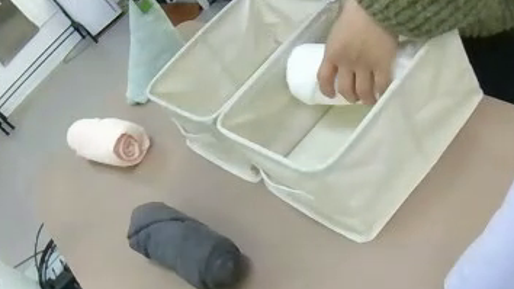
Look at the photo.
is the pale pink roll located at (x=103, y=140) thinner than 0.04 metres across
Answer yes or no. no
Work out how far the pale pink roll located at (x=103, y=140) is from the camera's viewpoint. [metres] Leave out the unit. 0.983
